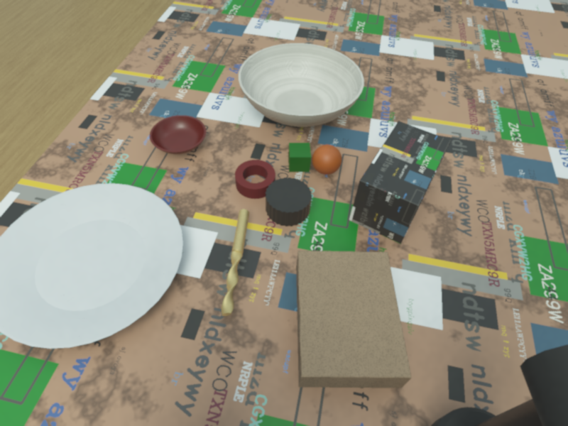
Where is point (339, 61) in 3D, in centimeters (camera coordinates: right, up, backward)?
(8.8, 24.2, -63.1)

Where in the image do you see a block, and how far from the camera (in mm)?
(299, 157), 517 mm

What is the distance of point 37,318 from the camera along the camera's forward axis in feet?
1.281

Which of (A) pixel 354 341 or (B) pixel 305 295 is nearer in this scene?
(A) pixel 354 341

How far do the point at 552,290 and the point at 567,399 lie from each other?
30.1 centimetres

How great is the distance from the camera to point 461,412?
0.327m

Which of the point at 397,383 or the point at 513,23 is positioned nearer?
the point at 397,383

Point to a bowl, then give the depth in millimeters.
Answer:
(177,134), 573 millimeters

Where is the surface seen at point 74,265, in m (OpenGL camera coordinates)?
(-0.231, -0.058, -0.436)

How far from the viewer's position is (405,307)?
1.382ft

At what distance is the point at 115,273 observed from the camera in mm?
431

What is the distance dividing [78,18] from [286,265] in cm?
236.9

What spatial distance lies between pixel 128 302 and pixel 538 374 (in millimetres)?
352

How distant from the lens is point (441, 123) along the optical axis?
612 millimetres

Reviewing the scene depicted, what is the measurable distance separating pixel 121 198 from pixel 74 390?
0.217 m

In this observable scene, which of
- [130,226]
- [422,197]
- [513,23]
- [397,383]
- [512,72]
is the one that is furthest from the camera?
[513,23]

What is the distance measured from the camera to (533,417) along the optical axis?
21.9cm

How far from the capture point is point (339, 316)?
37.6 centimetres

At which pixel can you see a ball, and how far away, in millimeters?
(326, 159), 508 millimeters

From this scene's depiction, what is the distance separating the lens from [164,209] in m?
0.469
